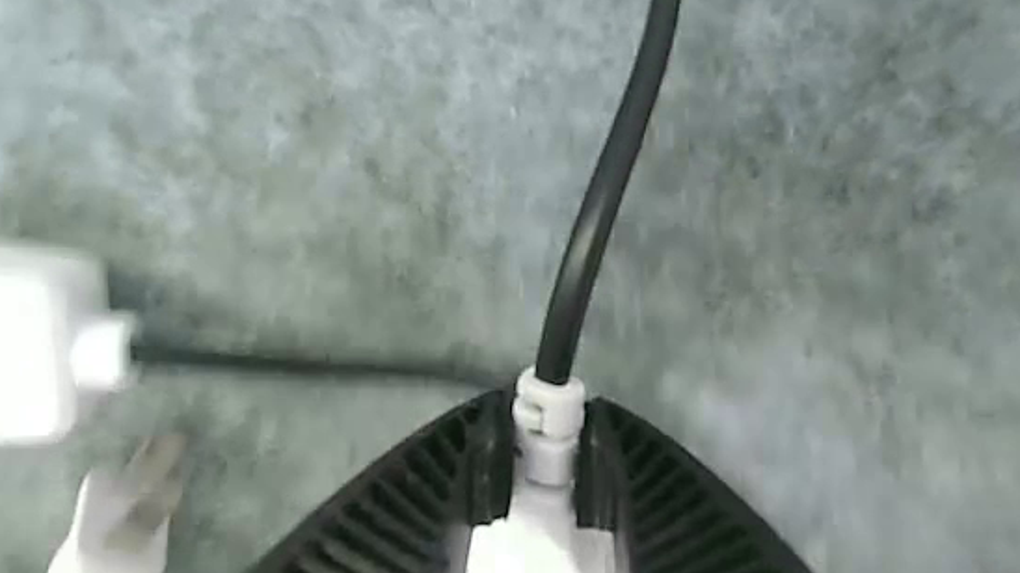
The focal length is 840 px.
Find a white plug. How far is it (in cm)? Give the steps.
Location: (56, 341)
Opposite edges: (61, 248), (61, 439)
Span in pixels = 439 - 248 = 191 px
Actual span ≈ 3.0 cm
Depth = focal length × actual span / span in pixels = 840 × 3.0 / 191 = 13.2 cm
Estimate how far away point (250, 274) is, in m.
0.142
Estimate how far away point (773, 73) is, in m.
0.131
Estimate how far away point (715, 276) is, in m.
0.140
